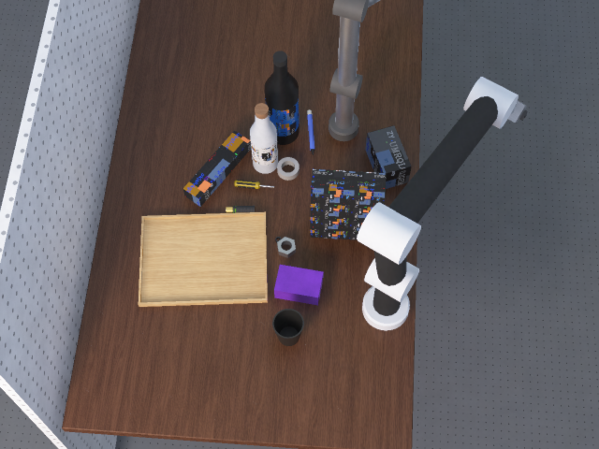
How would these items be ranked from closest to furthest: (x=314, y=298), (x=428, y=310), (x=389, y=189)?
(x=314, y=298) < (x=389, y=189) < (x=428, y=310)

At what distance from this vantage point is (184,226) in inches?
88.76

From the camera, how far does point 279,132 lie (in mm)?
2301

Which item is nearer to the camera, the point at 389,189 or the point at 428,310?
the point at 389,189

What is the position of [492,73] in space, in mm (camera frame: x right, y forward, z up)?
(626, 3212, 490)

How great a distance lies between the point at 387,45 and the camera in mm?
2477

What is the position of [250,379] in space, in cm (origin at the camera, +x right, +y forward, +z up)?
(-10.4, 209.8, -32.8)

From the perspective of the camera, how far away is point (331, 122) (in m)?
2.338

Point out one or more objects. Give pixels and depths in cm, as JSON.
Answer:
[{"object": "block", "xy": [299, 284], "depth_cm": 214.5}]

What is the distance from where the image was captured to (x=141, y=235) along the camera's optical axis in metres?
2.234

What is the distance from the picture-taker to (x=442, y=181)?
1807mm

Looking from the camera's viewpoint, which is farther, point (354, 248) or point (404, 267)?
point (354, 248)

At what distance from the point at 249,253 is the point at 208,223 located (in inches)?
4.85

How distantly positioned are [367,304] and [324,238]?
199 millimetres

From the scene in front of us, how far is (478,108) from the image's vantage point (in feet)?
6.410

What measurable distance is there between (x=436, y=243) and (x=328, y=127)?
2.430 feet

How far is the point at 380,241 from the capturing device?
1688 mm

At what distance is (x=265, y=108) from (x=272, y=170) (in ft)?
0.751
